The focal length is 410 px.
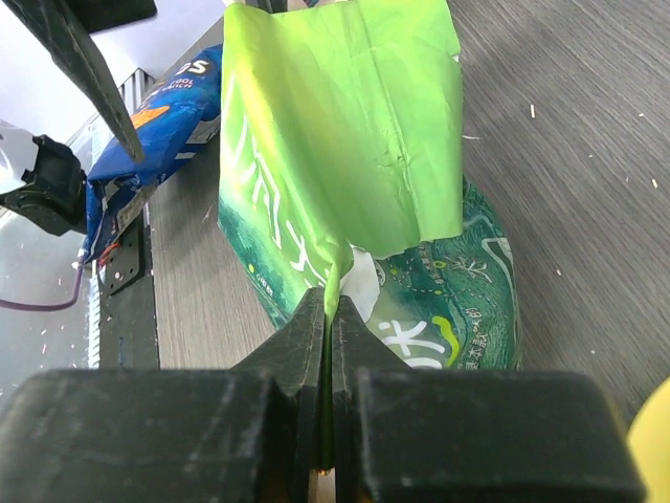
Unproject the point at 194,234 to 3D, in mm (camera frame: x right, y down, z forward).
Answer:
(-163, -19, 470)

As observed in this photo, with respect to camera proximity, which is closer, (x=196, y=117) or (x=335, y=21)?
(x=335, y=21)

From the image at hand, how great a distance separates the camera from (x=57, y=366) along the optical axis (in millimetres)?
541

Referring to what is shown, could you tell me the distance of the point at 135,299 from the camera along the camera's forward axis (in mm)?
492

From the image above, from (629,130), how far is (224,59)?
24.7 centimetres

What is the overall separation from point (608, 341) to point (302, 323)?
0.670 feet

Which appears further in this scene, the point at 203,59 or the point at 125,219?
the point at 203,59

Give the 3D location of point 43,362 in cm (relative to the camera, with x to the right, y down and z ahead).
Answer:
(-40.8, 15.4, 56.5)

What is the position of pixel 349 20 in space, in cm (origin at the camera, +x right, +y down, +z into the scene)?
(0.6, -10.5, 18.5)

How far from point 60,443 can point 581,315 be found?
26.8 cm

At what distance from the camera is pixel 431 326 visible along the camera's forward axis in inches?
6.18

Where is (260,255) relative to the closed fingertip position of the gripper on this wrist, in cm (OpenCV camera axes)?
(-3.3, -1.6, 4.5)

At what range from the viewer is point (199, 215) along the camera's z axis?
18.74 inches

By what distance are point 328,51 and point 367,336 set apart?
0.14m

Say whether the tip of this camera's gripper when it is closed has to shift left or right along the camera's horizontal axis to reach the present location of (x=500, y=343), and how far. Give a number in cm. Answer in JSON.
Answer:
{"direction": "right", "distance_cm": 7.1}

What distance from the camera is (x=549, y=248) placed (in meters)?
0.26

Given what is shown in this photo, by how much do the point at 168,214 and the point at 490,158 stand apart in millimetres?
388

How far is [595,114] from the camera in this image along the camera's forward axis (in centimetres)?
27.0

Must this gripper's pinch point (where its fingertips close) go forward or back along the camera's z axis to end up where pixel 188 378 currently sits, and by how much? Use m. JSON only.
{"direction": "back", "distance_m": 0.115}

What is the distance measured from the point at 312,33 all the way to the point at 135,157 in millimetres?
106

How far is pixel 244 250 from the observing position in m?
0.21

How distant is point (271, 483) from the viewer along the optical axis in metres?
0.04

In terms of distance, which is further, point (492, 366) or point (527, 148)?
point (527, 148)

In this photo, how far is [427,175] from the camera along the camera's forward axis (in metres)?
0.17

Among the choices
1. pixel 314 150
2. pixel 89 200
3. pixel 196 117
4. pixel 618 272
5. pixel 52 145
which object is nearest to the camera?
pixel 314 150

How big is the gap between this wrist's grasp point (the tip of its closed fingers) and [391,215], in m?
0.04

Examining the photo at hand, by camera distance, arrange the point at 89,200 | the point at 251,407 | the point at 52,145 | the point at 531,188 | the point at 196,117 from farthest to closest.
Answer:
the point at 52,145, the point at 196,117, the point at 89,200, the point at 531,188, the point at 251,407
